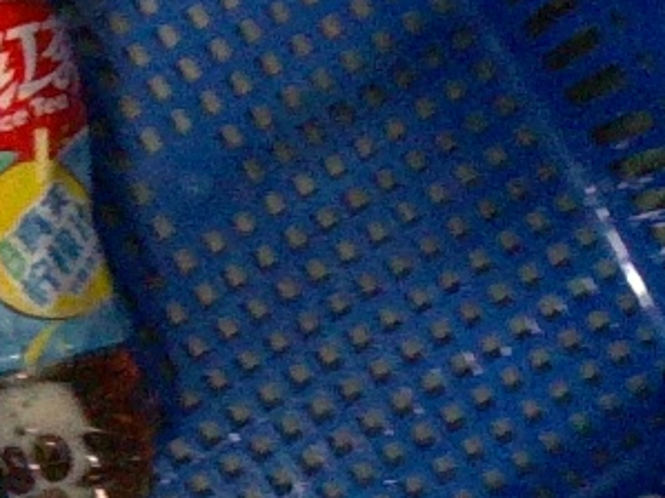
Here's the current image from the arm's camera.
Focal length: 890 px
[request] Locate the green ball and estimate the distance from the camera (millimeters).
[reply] no green ball in view
[request] Which would the camera see as farther away: point (179, 487) or the drink at (12, 227)?
[reply] point (179, 487)
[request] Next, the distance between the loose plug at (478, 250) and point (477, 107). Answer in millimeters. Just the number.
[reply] no loose plug visible
